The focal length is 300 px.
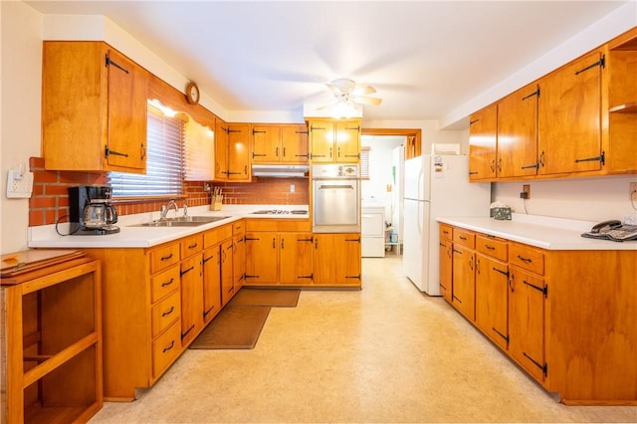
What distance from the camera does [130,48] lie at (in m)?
2.13

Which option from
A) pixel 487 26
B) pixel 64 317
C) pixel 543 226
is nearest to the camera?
pixel 64 317

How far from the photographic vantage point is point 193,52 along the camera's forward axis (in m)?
2.39

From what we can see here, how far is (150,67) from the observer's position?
238cm

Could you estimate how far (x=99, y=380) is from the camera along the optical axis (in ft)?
5.59

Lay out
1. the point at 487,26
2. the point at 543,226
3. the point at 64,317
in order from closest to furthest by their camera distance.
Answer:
the point at 64,317, the point at 487,26, the point at 543,226

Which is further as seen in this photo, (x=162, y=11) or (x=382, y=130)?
(x=382, y=130)

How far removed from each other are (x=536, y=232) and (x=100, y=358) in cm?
299

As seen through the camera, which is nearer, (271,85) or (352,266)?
(271,85)

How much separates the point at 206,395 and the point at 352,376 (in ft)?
3.06

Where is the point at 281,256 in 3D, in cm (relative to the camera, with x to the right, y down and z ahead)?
(-47, 56, 376)

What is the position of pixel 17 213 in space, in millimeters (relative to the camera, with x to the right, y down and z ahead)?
(-1680, 8, 1652)

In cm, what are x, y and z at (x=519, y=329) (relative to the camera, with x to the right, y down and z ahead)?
(137, 81, 202)

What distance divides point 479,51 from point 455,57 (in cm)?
17

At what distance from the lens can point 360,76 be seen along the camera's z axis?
277cm

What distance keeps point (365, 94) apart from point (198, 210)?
2.47 meters

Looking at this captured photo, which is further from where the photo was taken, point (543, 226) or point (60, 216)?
point (543, 226)

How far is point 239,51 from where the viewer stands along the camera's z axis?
235 centimetres

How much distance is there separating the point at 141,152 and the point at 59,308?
3.80 feet

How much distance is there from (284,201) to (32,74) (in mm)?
2967

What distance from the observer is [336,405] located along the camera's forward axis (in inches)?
67.6

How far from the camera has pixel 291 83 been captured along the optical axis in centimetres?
299

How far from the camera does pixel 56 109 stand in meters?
1.83
